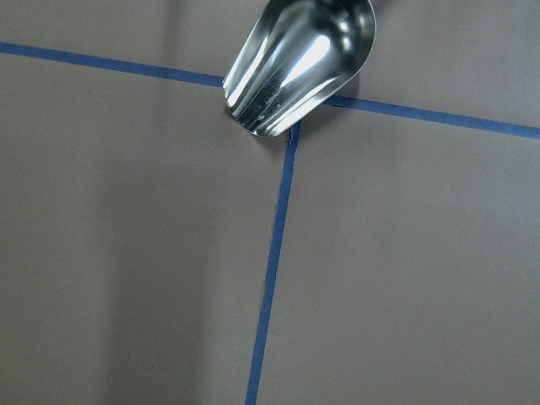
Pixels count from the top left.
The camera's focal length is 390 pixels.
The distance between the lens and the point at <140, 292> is 372 mm.
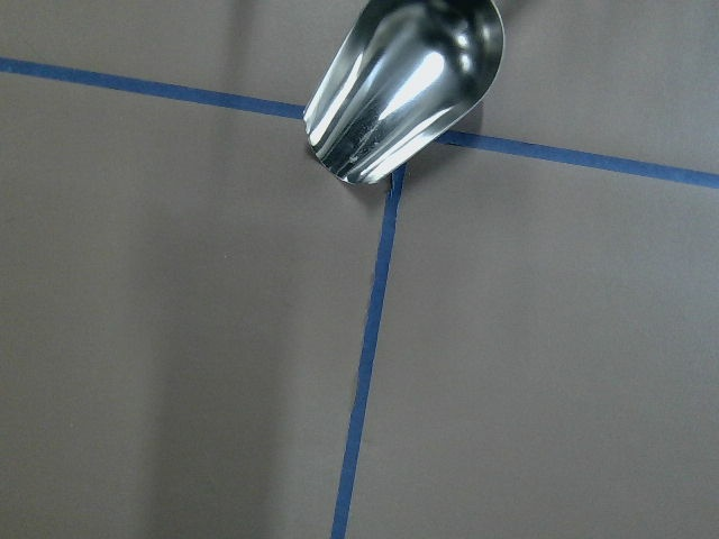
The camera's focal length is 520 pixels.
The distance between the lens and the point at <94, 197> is 372 mm.
